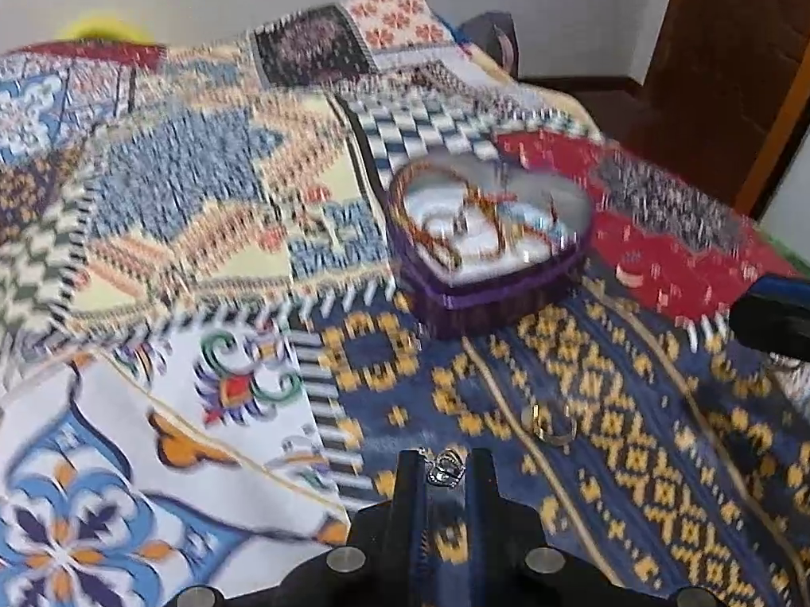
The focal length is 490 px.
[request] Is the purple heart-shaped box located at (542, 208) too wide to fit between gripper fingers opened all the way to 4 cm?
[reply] Yes
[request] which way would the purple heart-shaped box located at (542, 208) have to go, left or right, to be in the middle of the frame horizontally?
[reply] Left
